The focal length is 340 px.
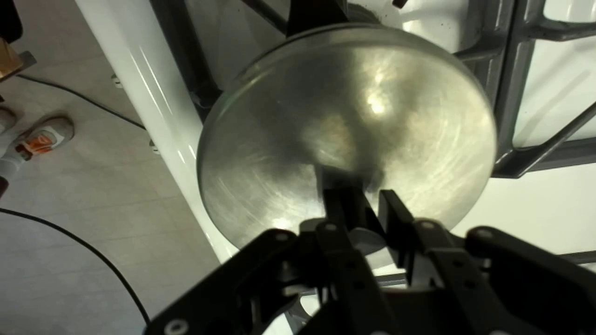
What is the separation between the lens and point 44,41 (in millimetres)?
1163

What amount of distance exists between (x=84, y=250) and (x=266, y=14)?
206.6 centimetres

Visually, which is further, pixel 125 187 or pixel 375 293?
pixel 125 187

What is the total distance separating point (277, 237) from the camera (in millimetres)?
118

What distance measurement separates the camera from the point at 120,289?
6.832 ft

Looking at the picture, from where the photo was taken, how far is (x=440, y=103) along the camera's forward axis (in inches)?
5.51

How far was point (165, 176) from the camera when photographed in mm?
1532

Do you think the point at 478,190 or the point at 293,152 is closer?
the point at 293,152

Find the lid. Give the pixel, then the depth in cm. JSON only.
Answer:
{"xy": [347, 116], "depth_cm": 14.0}

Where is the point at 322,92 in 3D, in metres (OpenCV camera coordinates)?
(0.009, -0.030, 0.134)

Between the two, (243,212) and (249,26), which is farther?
(249,26)

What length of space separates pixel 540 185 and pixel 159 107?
360mm

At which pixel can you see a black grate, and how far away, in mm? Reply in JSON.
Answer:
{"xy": [512, 83], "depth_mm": 245}

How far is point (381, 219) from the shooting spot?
0.541ft

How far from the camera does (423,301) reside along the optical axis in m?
0.09

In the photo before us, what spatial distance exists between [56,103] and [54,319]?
5.809 feet

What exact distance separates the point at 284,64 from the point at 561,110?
293 mm

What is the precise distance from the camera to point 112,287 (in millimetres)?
2060

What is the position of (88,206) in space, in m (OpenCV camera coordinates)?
(-1.019, 0.177, 1.640)
